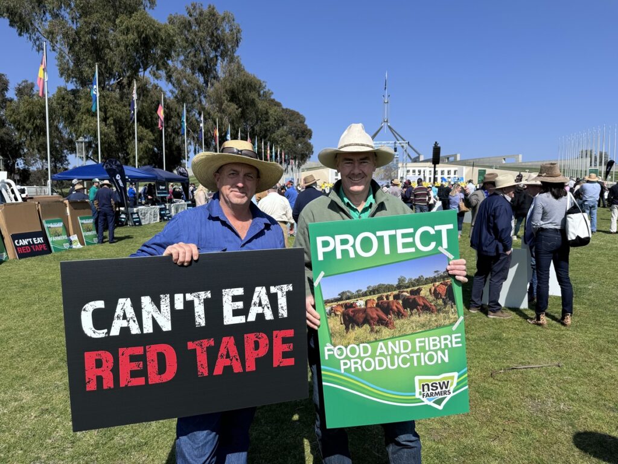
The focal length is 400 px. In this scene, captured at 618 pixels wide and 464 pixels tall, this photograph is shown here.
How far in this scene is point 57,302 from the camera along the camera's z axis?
6.16 meters

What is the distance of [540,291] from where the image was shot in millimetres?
4965

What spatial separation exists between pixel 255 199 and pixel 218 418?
6.44 meters

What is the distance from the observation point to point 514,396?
11.4 feet

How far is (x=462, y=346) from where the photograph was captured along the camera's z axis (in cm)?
194

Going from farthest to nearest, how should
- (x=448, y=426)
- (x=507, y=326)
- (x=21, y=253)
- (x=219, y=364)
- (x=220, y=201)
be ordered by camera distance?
1. (x=21, y=253)
2. (x=507, y=326)
3. (x=448, y=426)
4. (x=220, y=201)
5. (x=219, y=364)

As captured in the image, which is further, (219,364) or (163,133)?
(163,133)

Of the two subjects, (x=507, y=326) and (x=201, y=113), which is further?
(x=201, y=113)

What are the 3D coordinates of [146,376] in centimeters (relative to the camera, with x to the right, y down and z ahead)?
(-68, 60, 165)

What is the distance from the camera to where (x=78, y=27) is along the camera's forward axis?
27.4 meters

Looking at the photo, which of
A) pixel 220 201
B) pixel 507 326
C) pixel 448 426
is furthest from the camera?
pixel 507 326

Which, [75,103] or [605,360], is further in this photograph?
[75,103]

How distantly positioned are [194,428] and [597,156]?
190ft

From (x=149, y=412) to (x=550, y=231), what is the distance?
15.5 ft

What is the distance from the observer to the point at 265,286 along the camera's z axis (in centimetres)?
176

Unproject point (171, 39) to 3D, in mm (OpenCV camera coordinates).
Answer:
(-9874, -13824, 28453)

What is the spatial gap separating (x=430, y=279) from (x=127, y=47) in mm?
31561

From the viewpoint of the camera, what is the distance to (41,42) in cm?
2772

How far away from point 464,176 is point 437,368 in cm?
7699

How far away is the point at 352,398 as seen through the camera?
1.86 metres

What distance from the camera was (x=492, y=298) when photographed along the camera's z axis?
5500mm

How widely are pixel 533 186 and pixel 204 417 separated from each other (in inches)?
242

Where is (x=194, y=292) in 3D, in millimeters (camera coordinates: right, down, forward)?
(-487, 256, 1684)
